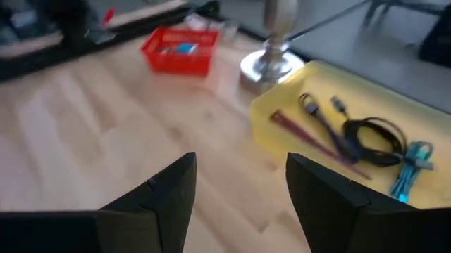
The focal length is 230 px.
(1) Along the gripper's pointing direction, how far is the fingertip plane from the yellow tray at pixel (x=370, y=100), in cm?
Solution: 28.6 cm along the approach axis.
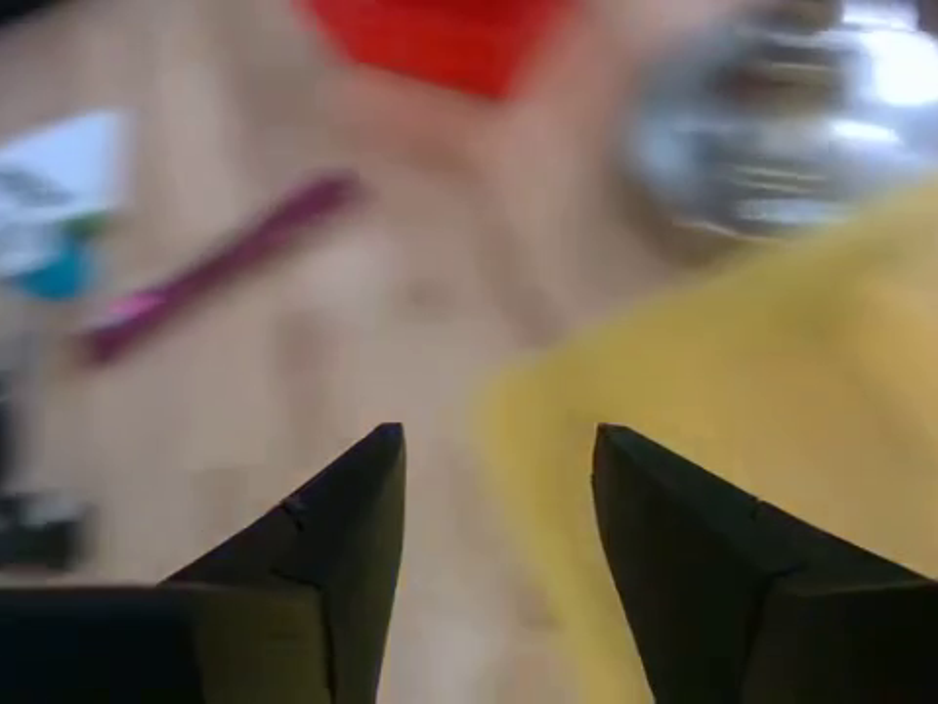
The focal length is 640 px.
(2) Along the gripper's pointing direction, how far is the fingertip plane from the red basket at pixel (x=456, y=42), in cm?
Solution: 24.5 cm along the approach axis.
